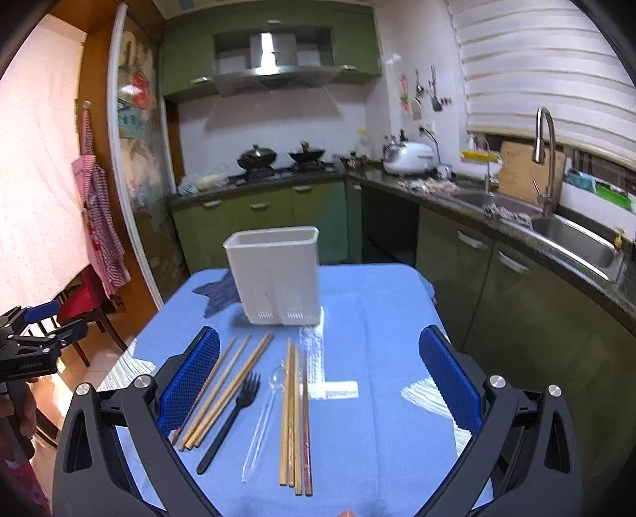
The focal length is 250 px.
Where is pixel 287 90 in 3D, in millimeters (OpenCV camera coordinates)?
(-260, -1539, 1781)

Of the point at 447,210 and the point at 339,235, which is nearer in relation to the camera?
the point at 447,210

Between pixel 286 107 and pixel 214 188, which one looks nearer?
pixel 214 188

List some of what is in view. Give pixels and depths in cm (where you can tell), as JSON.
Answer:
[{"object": "sink", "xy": [576, 239]}, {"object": "black plastic fork", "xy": [231, 418], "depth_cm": 25.7}, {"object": "clear plastic spoon", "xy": [264, 418]}, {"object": "white plastic utensil holder", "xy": [276, 275], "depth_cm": 37.2}]

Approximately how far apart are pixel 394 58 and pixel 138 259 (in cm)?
230.6

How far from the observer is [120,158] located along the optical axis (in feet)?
2.679

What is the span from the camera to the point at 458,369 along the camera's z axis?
7.1 cm

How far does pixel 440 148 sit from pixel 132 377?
1831 mm

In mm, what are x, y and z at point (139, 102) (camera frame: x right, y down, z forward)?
(-1091, -986, 962)

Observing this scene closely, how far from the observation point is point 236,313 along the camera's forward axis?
46.7 cm

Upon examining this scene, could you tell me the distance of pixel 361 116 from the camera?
2037 millimetres

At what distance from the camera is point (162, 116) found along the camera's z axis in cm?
133.8

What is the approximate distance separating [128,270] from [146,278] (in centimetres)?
13.7

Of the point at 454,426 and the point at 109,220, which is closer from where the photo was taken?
the point at 454,426

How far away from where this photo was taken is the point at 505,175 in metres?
0.880

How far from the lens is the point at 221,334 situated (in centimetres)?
40.9

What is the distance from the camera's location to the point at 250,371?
0.333 metres

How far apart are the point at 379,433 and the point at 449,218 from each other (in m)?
0.753
